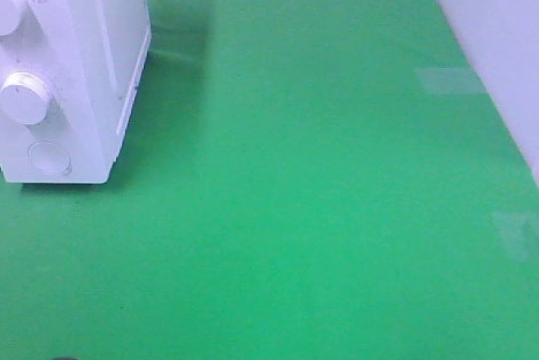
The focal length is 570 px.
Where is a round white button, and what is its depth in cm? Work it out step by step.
Location: (25, 98)
Edges: (15, 119), (36, 76)
Span in pixels = sqrt((36 - 15)^2 + (119 - 76)^2) = 48 px
Actual span ≈ 3.7 cm
Depth = focal length * actual span / span in pixels = 570 * 3.7 / 48 = 43.9 cm
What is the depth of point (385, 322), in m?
0.426
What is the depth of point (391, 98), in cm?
62.1
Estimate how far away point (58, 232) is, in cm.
49.1
